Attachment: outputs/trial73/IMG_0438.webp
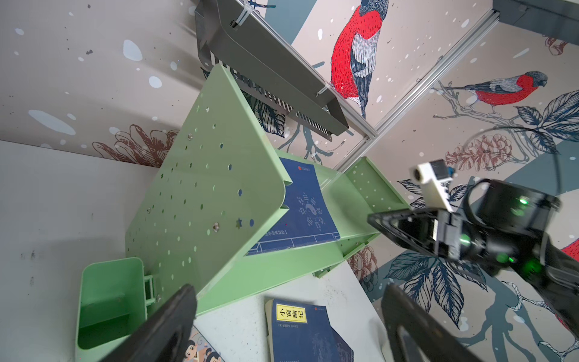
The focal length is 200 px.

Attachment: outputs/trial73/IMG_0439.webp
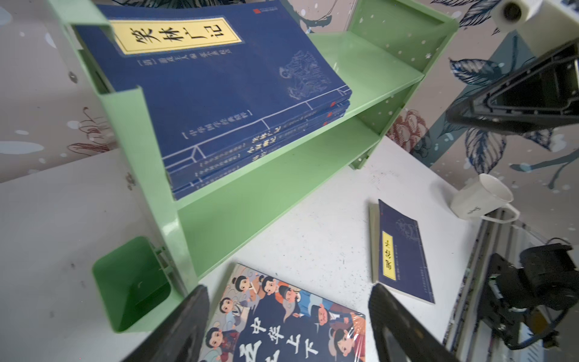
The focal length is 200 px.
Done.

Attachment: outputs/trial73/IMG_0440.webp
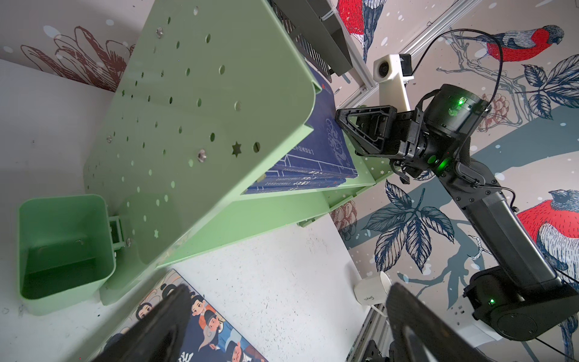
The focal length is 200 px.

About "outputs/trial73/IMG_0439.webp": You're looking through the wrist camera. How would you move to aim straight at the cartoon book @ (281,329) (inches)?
0.3 inches left and 9.5 inches down
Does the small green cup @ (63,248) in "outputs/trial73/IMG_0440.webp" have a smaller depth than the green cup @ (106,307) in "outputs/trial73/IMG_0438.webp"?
Yes
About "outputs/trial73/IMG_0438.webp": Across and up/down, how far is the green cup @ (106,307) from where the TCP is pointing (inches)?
10.6 inches left and 8.3 inches down
